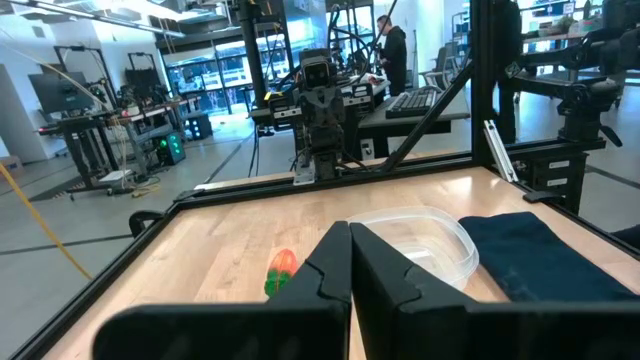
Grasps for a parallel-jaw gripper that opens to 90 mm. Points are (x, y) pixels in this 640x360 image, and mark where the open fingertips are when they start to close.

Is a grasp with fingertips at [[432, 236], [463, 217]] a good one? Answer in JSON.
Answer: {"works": true}

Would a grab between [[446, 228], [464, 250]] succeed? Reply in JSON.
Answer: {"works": false, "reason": "too_narrow"}

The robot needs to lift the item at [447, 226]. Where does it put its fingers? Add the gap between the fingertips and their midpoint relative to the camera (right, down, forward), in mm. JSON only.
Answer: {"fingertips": [[434, 233], [483, 253]], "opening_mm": 80, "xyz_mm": [189, 85, 454]}

